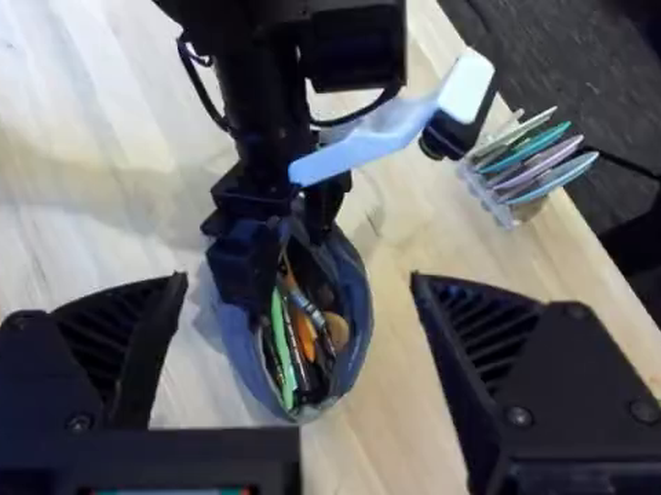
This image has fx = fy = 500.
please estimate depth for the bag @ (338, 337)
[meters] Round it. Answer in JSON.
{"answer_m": 0.48}
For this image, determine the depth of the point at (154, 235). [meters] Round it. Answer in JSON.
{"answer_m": 0.49}
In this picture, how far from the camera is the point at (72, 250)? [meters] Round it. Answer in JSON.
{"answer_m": 0.46}
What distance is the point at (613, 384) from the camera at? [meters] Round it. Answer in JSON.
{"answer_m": 0.12}
